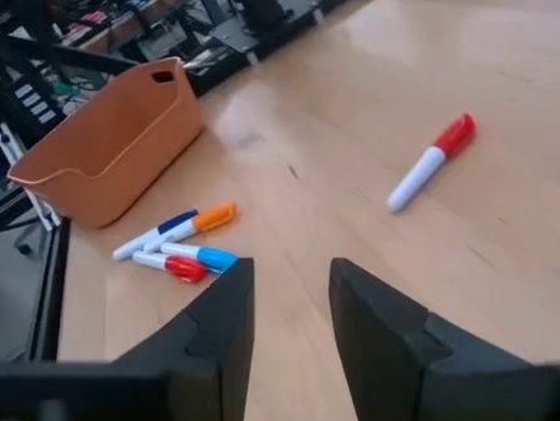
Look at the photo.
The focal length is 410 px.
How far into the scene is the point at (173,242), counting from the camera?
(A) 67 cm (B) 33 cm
B
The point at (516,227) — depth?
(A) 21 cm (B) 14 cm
A
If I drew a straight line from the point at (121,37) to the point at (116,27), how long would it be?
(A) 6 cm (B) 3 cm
A
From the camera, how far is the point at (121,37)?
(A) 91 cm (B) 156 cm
B
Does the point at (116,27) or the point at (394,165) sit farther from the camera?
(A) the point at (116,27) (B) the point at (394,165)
A
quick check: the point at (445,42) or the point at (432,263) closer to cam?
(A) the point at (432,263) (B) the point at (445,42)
A
